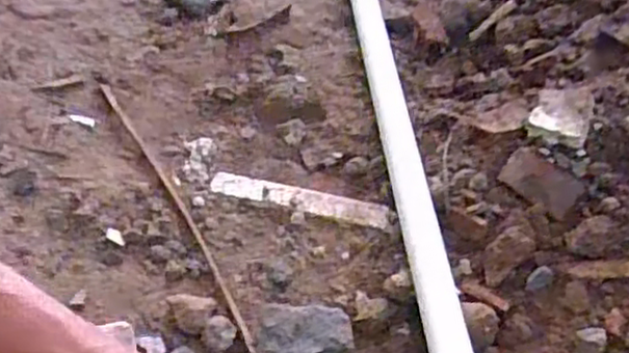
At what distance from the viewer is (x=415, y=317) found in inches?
25.04

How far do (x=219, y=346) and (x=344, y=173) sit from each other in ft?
0.731

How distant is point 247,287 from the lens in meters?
0.670

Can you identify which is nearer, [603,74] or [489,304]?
[489,304]

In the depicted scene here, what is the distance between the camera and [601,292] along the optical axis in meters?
0.606

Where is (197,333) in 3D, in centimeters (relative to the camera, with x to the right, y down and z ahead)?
(-9.7, 13.0, 62.5)

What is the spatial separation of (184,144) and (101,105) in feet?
0.374

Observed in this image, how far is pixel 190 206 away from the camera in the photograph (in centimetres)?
72.5

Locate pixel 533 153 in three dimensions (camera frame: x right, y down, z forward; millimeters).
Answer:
(197, -21, 689)

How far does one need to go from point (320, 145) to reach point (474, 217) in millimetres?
181

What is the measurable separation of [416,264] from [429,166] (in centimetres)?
11.6

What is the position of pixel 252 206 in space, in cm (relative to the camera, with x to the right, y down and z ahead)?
(-6.0, 2.9, 73.1)

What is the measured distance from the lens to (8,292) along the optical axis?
351 millimetres

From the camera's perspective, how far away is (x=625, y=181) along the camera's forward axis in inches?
25.55

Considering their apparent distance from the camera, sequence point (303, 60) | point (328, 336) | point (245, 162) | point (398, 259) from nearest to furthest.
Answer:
point (328, 336)
point (398, 259)
point (245, 162)
point (303, 60)

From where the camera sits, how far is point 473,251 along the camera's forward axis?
2.165ft

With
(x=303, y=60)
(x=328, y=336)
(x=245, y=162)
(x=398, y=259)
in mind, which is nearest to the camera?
(x=328, y=336)

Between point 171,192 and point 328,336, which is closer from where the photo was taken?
point 328,336

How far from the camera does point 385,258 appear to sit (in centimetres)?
68.2

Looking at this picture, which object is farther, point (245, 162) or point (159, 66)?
point (159, 66)

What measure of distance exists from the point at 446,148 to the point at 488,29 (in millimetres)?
206

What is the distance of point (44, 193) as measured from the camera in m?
0.735

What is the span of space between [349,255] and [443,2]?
403 mm
